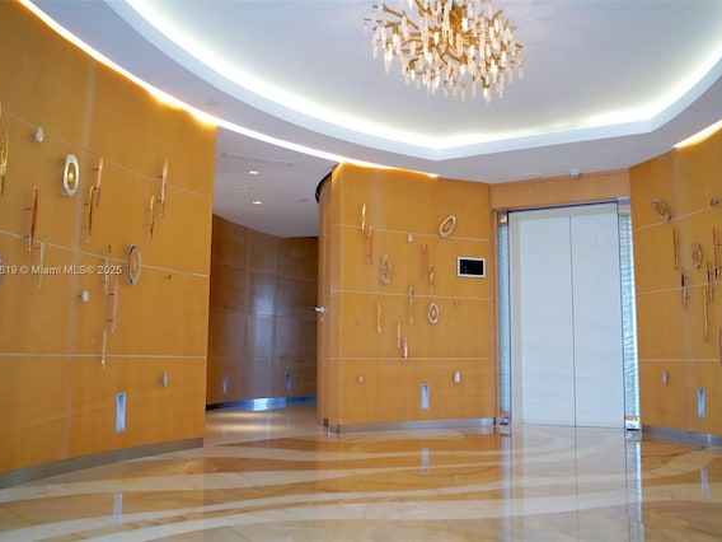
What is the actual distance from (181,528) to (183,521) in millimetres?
204

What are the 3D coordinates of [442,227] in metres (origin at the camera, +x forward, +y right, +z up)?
(11.12, 1.35, 0.72)

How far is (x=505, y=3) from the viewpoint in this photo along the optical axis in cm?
632

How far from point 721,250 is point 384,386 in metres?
4.99

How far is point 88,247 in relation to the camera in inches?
261

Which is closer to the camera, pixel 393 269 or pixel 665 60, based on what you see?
pixel 665 60

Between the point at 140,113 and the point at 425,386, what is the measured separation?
232 inches

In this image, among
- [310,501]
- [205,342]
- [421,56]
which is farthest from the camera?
[205,342]

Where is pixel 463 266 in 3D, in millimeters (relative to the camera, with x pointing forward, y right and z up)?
(11277, 1703, 74)

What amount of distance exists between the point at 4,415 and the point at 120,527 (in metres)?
1.81

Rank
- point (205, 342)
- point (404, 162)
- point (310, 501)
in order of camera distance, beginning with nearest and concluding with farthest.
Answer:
1. point (310, 501)
2. point (205, 342)
3. point (404, 162)

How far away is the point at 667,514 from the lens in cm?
475

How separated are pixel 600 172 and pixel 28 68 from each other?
842 centimetres

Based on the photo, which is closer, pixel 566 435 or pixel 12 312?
pixel 12 312

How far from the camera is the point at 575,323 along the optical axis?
1117cm

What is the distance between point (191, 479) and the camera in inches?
239

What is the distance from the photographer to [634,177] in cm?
1060

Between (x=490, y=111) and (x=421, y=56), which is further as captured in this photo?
(x=490, y=111)

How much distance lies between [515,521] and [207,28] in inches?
214

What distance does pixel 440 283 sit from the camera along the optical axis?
11030 mm

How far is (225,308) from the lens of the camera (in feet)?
46.6

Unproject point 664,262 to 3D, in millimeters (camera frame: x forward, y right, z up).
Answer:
(9889, 4434, 121)

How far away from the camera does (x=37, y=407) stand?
232 inches
